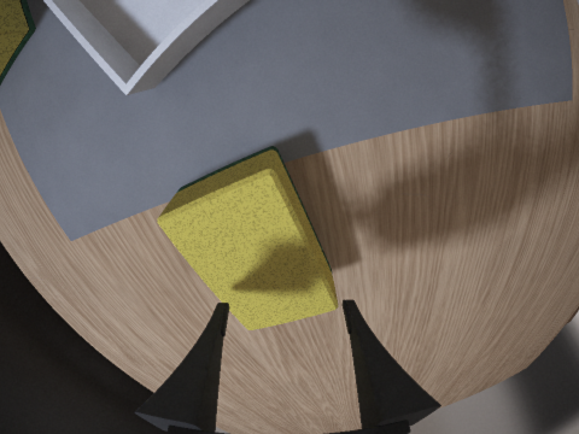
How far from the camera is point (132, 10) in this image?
86 mm

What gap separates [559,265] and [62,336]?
33.67 inches

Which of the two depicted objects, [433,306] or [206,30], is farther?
[433,306]

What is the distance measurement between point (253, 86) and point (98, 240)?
16.8 centimetres

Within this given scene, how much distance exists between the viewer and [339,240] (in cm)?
17.1

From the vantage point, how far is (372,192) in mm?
152

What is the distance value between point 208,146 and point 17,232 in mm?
247

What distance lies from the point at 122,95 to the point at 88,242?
0.129 m

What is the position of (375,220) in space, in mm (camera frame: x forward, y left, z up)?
(163, -56, -2)

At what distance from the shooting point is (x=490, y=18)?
88 millimetres

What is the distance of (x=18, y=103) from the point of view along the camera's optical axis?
10.1 cm

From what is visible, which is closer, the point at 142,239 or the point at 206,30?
the point at 206,30

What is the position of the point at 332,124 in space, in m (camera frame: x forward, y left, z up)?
(0.128, -0.022, 0.048)

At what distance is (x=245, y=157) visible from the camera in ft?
0.443

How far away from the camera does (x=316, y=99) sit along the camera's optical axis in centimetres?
12.1

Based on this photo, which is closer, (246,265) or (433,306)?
(246,265)

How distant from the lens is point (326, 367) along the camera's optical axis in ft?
0.905
